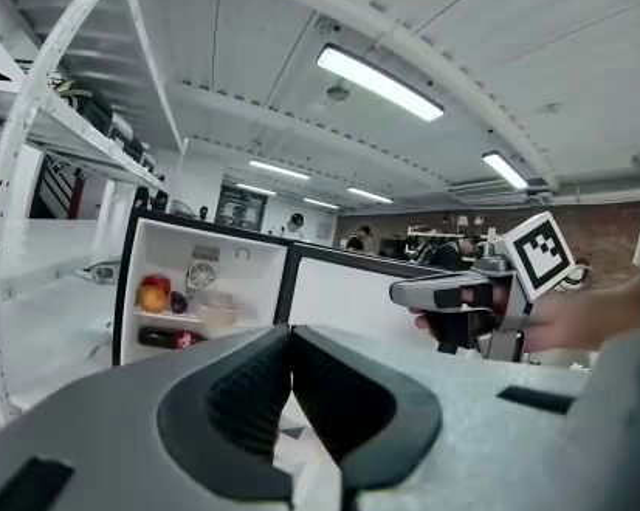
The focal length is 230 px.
1. At what distance from the camera does pixel (123, 341) appear? Measure in centimetres.
44.7 cm
2. dist pixel (135, 34) to pixel (258, 226)? Measure in centimetres.
477.8 cm
3. Which of the two, the fridge at (199, 285) or pixel (182, 56), is further from the camera?
pixel (182, 56)
4. Work out how far pixel (501, 171) is from the camera's viewpoint. Measure in centimetres.
251.6 cm
